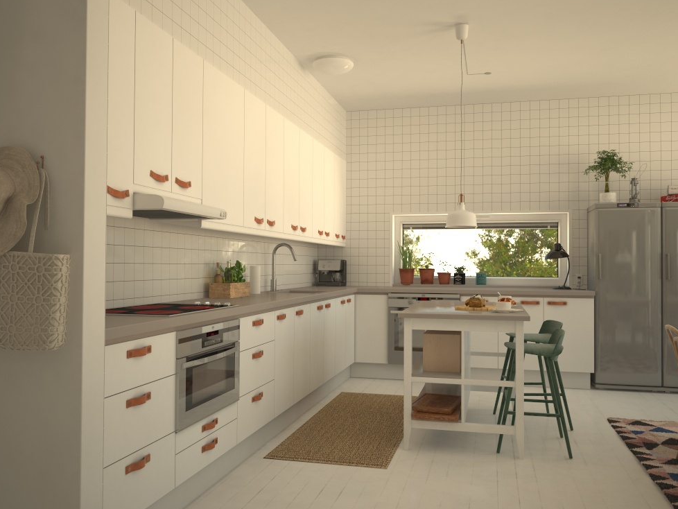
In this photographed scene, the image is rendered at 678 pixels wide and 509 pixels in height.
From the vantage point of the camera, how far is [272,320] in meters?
3.93

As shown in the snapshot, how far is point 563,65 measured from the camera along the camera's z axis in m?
5.32

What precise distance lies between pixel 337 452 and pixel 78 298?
7.35ft

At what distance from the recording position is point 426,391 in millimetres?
4668

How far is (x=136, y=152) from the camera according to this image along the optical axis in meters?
2.83

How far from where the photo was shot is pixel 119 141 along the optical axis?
8.84 ft

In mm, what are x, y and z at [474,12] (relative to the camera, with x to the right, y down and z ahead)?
(928, -1659, 4212)

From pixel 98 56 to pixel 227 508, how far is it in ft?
6.83

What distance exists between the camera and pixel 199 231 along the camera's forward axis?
13.6ft

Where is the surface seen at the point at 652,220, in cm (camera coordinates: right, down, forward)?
(289, -31, 569)

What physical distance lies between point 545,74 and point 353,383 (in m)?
3.40

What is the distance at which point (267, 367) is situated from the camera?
3859 millimetres

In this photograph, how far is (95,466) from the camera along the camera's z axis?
2091mm

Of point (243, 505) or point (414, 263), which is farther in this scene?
point (414, 263)

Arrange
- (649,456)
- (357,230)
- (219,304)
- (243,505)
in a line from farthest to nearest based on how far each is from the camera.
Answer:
(357,230)
(649,456)
(219,304)
(243,505)

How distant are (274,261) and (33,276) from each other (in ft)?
11.1

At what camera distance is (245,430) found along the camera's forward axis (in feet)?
11.5

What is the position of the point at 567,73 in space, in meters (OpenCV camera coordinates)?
(2.06, -1.63, 5.55)

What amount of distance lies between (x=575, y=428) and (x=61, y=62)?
13.1 feet

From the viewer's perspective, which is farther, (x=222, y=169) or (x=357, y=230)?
(x=357, y=230)

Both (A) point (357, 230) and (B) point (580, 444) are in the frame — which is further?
(A) point (357, 230)

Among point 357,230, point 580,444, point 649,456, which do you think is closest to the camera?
point 649,456

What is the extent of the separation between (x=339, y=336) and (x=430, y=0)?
2.99 metres
